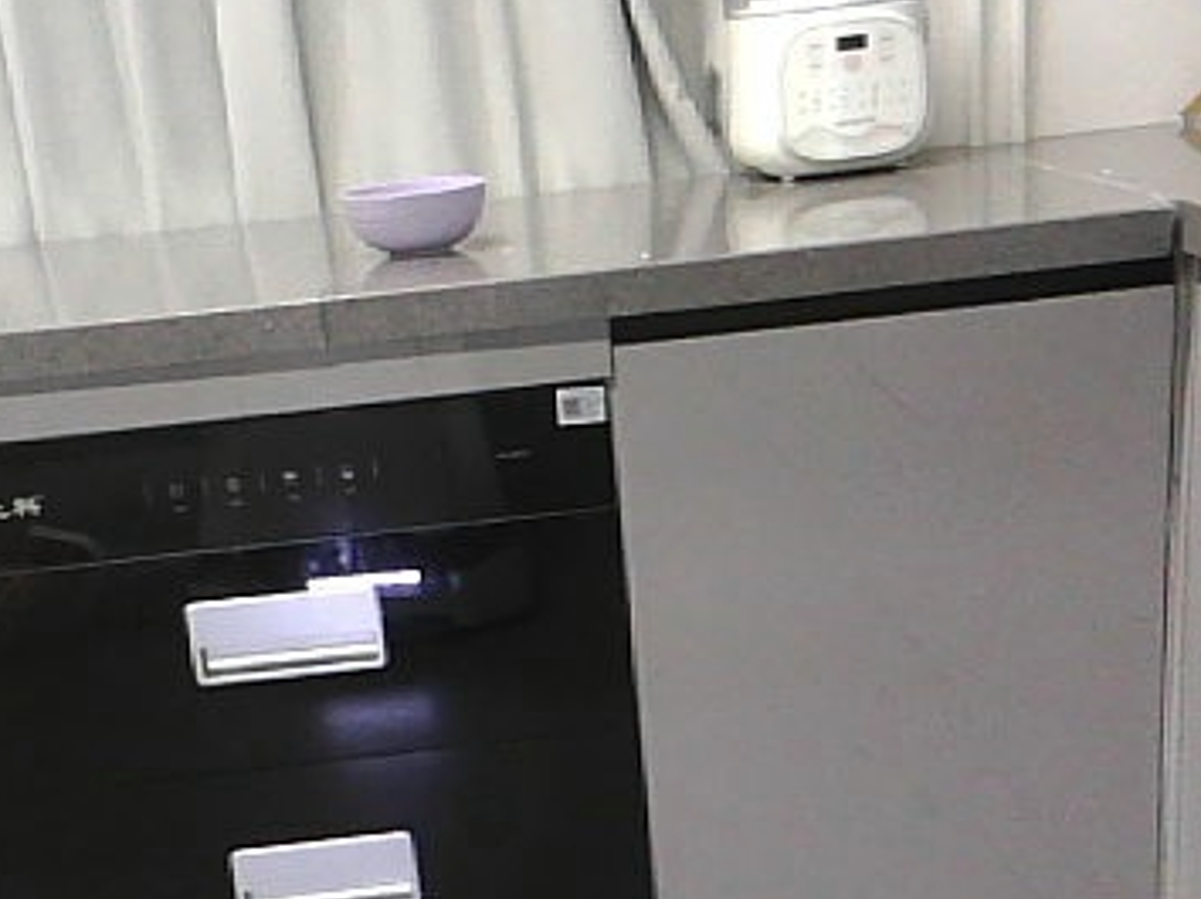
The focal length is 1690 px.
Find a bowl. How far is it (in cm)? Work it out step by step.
Pixel: (422, 212)
Edge pixels: (350, 223), (481, 209)
Apparent size = √((481 - 350)² + (223 - 209)²) = 132 px
Real size ≈ 11.5 cm
Depth = focal length · real size / apparent size = 1690 · 11.5 / 132 = 147.2 cm
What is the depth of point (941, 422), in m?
1.385
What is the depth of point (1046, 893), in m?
1.556
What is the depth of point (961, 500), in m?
1.410
